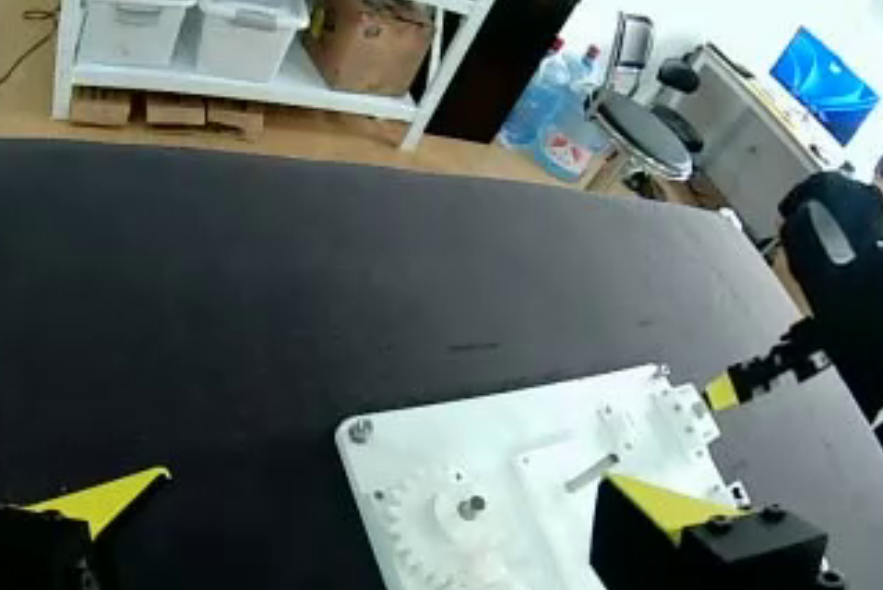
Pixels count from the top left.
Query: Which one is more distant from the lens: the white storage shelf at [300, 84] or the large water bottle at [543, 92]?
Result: large water bottle
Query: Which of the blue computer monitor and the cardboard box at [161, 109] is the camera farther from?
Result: blue computer monitor
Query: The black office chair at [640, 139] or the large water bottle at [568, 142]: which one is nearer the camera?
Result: black office chair
